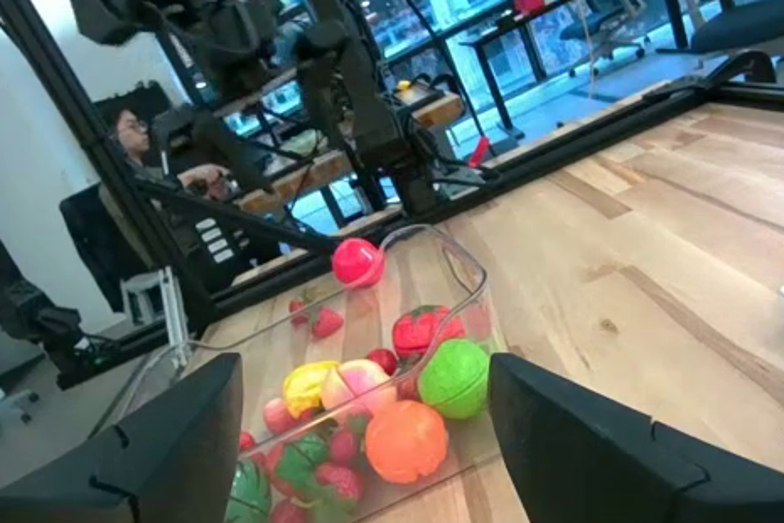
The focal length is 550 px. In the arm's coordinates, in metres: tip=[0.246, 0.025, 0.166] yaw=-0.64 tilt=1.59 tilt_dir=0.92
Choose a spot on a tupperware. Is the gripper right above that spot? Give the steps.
Tupperware: at (356, 427)
Where the gripper would land: below the image
Error right in the image ~ -0.050 m
Error up in the image ~ 0.166 m
Image right, in the arm's axes = (cos(yaw), sin(yaw)) = (cos(-0.64), sin(-0.64)) = (0.802, -0.597)
Image up, in the arm's axes = (-sin(yaw), cos(yaw)) = (0.597, 0.802)
Move = error right * image right + error up * image up = -0.050 * (0.802, -0.597) + 0.166 * (0.597, 0.802) = (0.059, 0.163) m
Goal = tip + move = (0.246, 0.025) + (0.059, 0.163) = (0.305, 0.188) m
Distance to move = sqrt(0.059**2 + 0.163**2) = 0.173 m
Lined up (within 0.02 m)? 0.173 >= 0.02, so no
